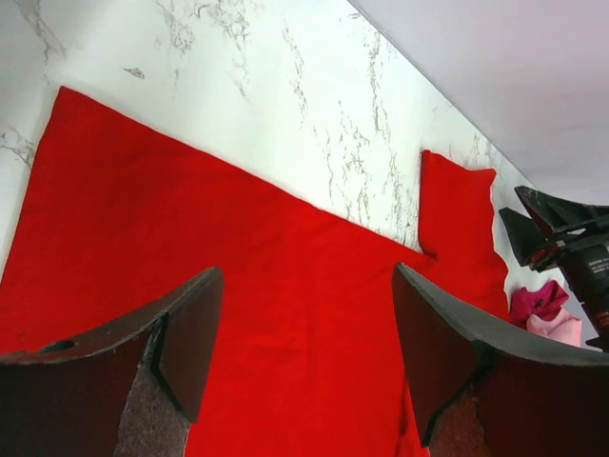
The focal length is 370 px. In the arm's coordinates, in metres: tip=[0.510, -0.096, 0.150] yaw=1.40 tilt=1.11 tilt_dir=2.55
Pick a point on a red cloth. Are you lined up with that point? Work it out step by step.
Red cloth: at (129, 211)
Where the gripper would land if lowered straight down: (183, 270)
Gap right in the picture ≈ -0.036 m
Gap up in the picture ≈ 0.036 m
Picture right, in the arm's axes = (cos(yaw), sin(yaw)) = (cos(1.40), sin(1.40)) = (0.170, 0.985)
Picture up, in the arm's axes = (-sin(yaw), cos(yaw)) = (-0.985, 0.170)
Move = gap right × picture right + gap up × picture up = -0.036 × (0.170, 0.985) + 0.036 × (-0.985, 0.170) = (-0.042, -0.029) m
Goal = tip + move = (0.510, -0.096) + (-0.042, -0.029) = (0.468, -0.125) m
Distance to move = √((-0.042)² + (-0.029)²) = 0.051 m
Lined up (within 0.02 m)? 0.051 ≥ 0.02, so no
